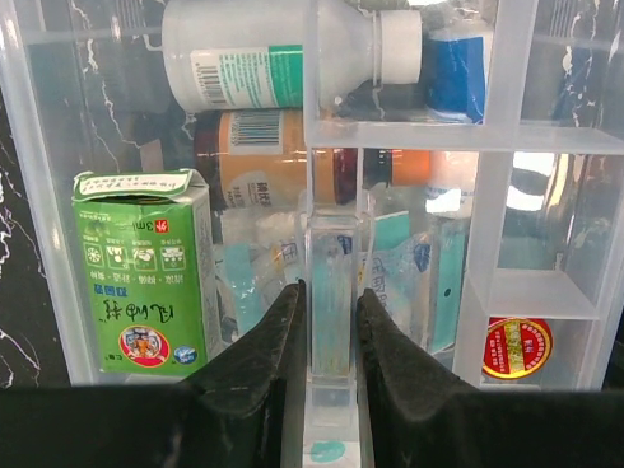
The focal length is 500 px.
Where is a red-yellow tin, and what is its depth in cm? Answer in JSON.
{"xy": [515, 347], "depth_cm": 15.5}
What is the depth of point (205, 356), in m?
0.150
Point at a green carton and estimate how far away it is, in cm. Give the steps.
Pixel: (144, 275)
Edge pixels: (86, 281), (213, 268)
Size in pixels = sqrt((213 - 86)**2 + (281 - 268)**2) = 128 px
Physical size ~ 3.5 cm
Depth = focal length * physical size / size in pixels = 500 * 3.5 / 128 = 13.7 cm
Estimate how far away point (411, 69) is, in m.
0.170
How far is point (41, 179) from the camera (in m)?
0.137
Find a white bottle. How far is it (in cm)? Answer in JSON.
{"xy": [271, 52], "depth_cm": 15.4}
